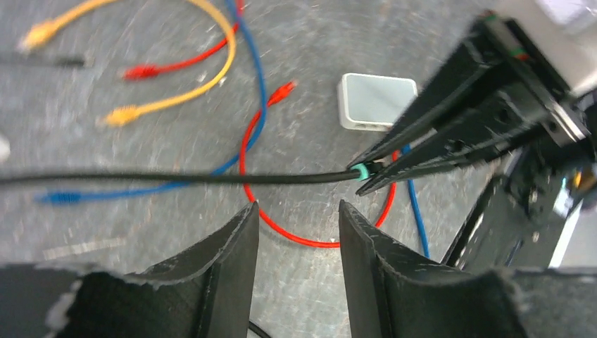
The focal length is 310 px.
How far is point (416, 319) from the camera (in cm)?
5.4
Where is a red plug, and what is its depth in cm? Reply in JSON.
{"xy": [146, 70], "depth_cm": 34.8}
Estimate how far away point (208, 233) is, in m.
0.325
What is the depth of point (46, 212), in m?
0.297
